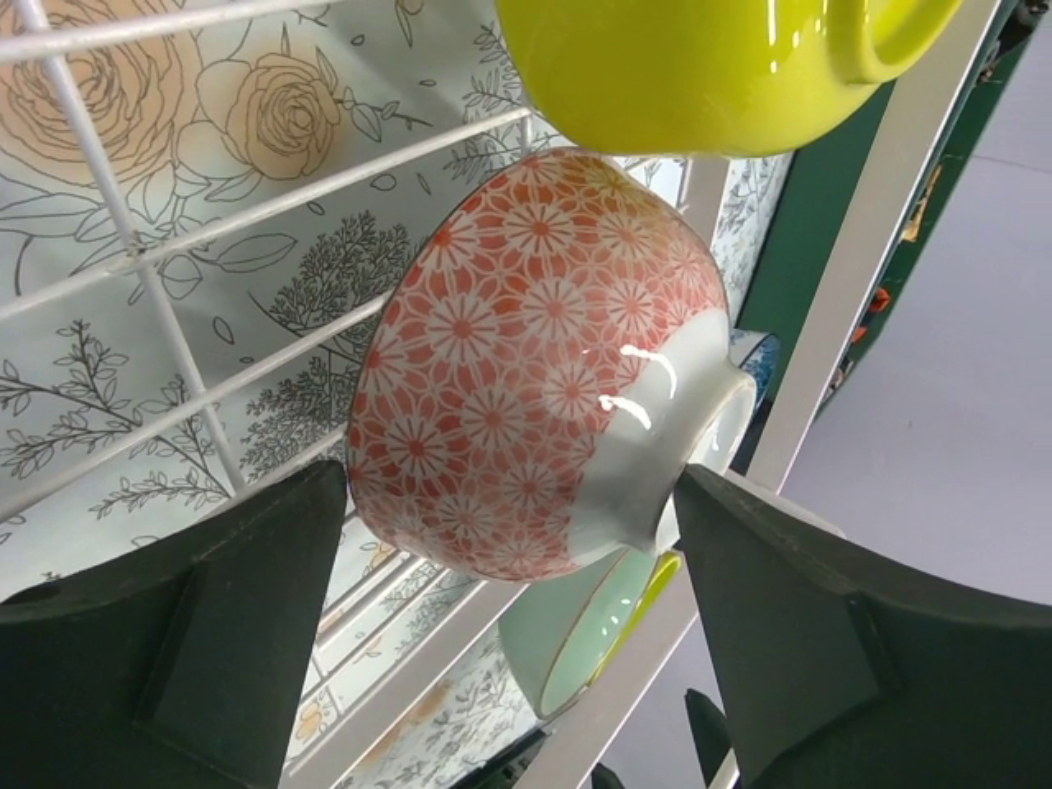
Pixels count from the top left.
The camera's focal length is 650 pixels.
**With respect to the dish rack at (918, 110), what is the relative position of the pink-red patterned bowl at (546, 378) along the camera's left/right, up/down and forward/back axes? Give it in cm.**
9.6 cm to the left, 6.9 cm down, 4.2 cm back.

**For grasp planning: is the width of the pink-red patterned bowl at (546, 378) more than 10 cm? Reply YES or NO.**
NO.

